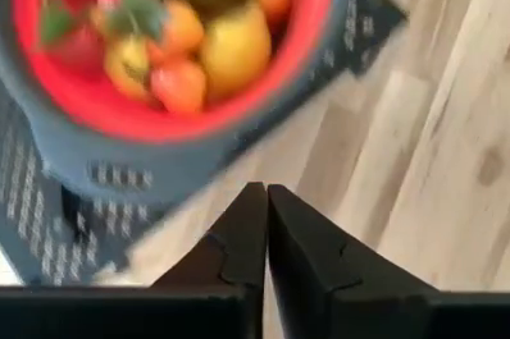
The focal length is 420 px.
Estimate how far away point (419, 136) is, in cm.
38.2
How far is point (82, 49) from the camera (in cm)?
23.7
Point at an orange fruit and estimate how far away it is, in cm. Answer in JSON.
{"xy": [178, 77], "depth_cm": 22.8}
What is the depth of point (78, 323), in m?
0.035
